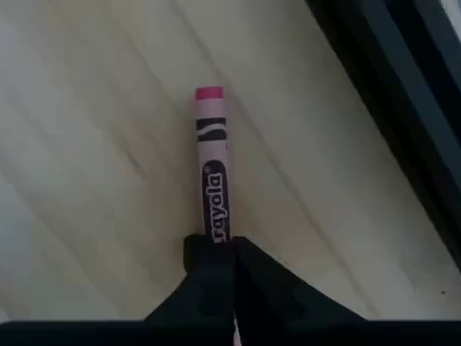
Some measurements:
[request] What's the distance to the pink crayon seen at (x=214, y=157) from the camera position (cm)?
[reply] roughly 9.3cm
